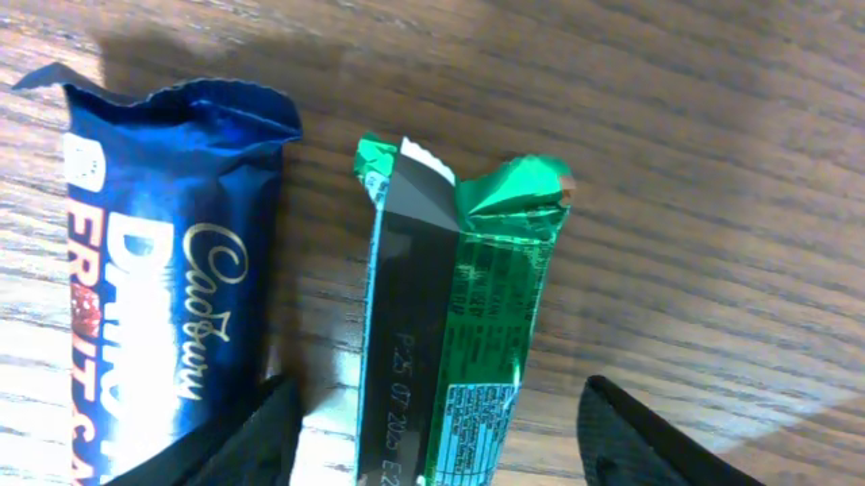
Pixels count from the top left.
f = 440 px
**From the jaws, how far left or right is the packet @ x=464, y=231 in centimetres?**
right 0.5 cm

**Which direction along the image's vertical axis must the gripper shift to point at the packet @ x=464, y=231?**
up

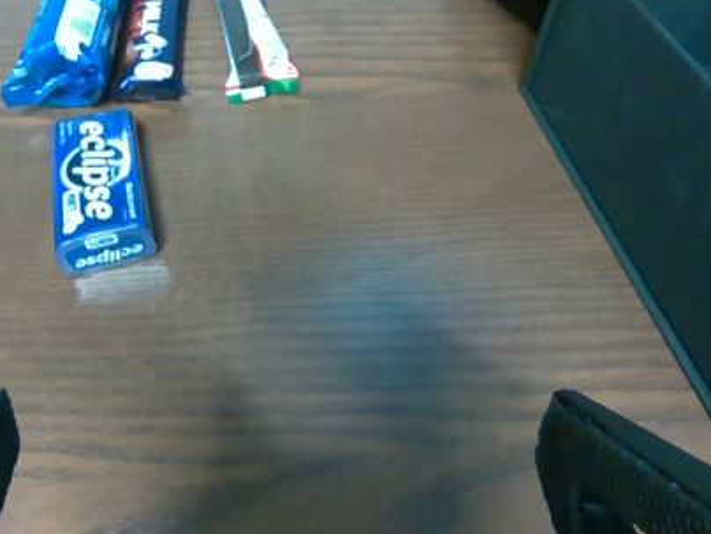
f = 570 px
**From the jaws, how far left or right is the blue Eclipse pack @ x=101, y=210 in centimetres?**
left 7.0 cm

